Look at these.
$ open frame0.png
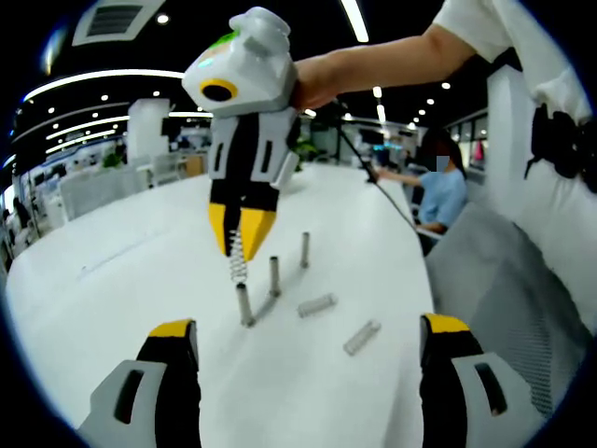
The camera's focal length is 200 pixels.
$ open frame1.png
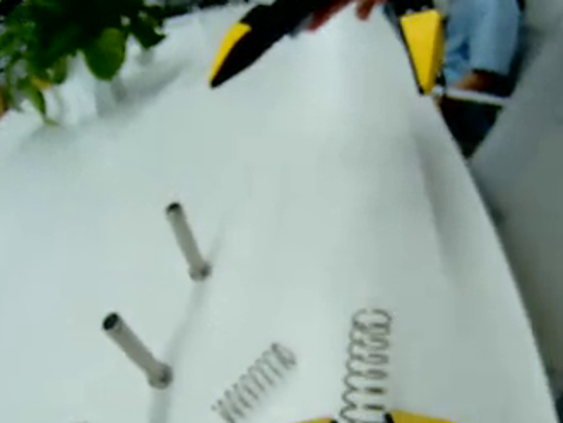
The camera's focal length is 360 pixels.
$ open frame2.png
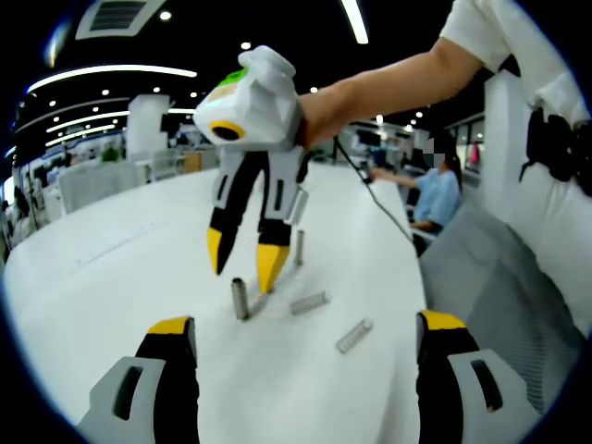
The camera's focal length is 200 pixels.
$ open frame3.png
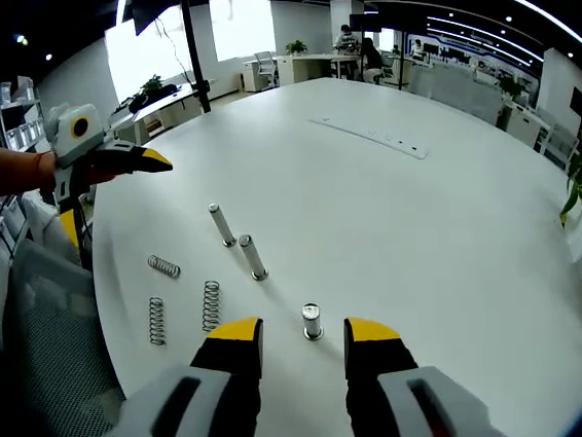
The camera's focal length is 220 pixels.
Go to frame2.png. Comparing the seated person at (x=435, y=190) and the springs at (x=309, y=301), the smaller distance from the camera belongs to the springs.
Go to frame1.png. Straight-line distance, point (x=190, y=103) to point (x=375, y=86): 269 millimeters.
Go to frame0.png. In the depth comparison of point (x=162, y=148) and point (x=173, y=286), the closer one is point (x=173, y=286).
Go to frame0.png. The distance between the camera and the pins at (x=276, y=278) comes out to 245 millimeters.
